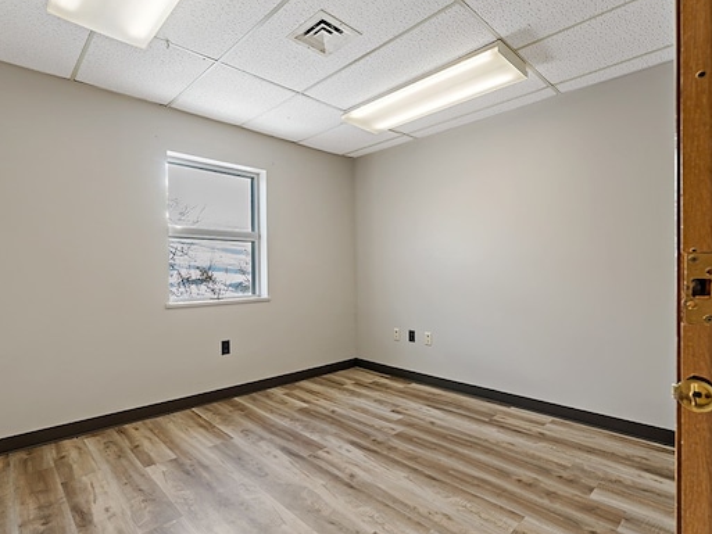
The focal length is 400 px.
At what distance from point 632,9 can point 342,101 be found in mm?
1717

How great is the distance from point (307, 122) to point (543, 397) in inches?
114

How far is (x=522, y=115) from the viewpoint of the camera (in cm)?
320

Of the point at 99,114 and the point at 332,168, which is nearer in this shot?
the point at 99,114

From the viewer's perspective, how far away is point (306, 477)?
81.7 inches

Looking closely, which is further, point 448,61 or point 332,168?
point 332,168

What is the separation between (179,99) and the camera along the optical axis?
9.34 feet

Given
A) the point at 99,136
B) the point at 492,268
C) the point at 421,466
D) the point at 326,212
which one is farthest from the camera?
the point at 326,212

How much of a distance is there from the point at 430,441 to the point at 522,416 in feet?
2.86

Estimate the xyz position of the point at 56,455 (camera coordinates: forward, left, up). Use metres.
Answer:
(2.19, 1.78, -1.12)

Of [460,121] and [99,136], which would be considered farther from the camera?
[460,121]

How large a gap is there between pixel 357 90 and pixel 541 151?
1.46 metres

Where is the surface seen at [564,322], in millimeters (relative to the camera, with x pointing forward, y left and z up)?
(2997, -1508, -410)

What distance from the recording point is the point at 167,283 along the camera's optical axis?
2961mm

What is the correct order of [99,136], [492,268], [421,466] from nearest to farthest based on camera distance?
1. [421,466]
2. [99,136]
3. [492,268]

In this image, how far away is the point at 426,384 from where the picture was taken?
3.76m

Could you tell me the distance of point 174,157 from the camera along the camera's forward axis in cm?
310

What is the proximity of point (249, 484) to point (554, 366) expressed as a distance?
2.31 metres

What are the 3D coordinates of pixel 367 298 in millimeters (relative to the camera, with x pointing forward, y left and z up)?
(4348, -109, -355)

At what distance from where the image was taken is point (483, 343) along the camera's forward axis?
11.2ft

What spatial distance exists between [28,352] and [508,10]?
3.31 metres

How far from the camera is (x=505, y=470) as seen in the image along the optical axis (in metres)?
2.19

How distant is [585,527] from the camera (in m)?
1.72
